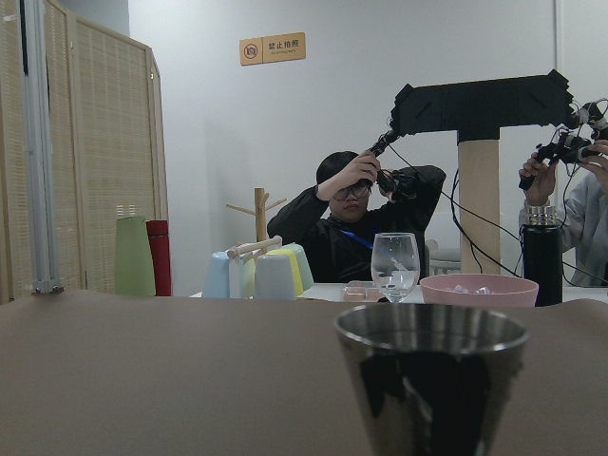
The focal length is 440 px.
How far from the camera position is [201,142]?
8.872 feet

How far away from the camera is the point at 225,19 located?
2.627m

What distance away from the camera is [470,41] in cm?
233.1

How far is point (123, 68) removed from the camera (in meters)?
1.763

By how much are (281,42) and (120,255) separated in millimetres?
2106

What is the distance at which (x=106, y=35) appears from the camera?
1.682 metres

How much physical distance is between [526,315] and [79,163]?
1.490 meters

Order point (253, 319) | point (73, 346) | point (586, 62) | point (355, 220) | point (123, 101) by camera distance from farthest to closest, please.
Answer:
point (586, 62)
point (123, 101)
point (355, 220)
point (253, 319)
point (73, 346)

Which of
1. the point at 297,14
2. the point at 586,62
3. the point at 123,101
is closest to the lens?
the point at 123,101

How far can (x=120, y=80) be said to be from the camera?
68.53 inches

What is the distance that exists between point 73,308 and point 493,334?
686 mm

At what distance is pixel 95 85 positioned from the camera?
5.331 ft

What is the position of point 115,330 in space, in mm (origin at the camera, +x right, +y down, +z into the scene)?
(-232, 122, 543)

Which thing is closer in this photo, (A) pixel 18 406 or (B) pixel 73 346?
(A) pixel 18 406

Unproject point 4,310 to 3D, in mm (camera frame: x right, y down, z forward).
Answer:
(-458, 122, 671)

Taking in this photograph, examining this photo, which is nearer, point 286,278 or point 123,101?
point 286,278

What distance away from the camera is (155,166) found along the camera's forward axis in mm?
1908

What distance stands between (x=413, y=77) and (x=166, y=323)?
2.217 m

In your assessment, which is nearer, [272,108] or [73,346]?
[73,346]

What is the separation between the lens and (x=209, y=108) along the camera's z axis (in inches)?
105.58

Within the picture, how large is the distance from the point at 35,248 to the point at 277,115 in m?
1.996

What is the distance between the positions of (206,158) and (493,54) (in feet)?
5.590

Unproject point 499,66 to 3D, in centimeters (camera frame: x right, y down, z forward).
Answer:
(101.8, -85.6, 230.7)
